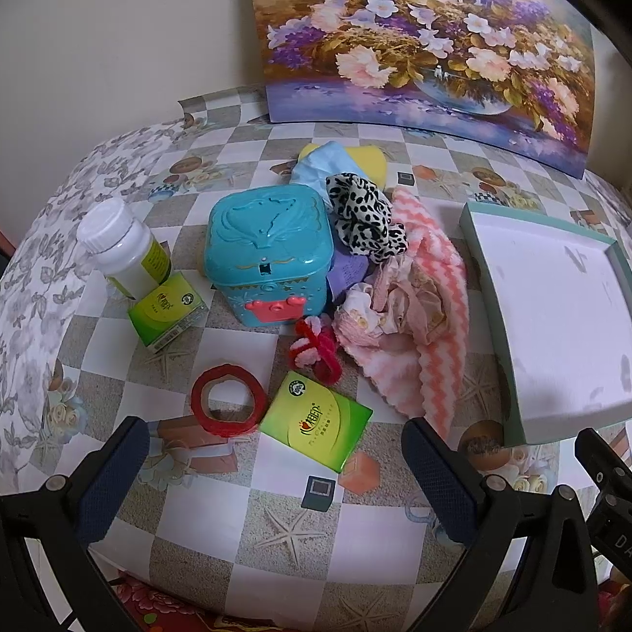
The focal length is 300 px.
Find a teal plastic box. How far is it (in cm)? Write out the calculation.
Position in the image: (268, 247)
Opposite edges: (203, 268), (332, 242)
Size in pixels = √((332 − 203)² + (268 − 242)²) = 132 px
Real size ≈ 8.0 cm
Distance = focal length × real size ÷ size in pixels = 300 × 8.0 ÷ 132 = 18.2 cm
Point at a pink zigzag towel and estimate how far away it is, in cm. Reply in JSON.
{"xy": [435, 350], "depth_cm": 19.6}
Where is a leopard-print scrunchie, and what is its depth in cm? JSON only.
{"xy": [363, 219], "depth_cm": 16.0}
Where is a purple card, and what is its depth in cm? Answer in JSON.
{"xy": [348, 269], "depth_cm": 20.2}
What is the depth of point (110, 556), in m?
0.179
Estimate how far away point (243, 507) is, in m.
0.190
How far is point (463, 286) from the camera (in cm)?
21.8
